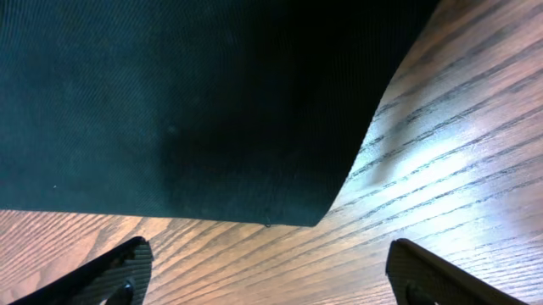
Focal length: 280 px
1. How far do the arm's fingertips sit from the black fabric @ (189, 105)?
about 2.3in
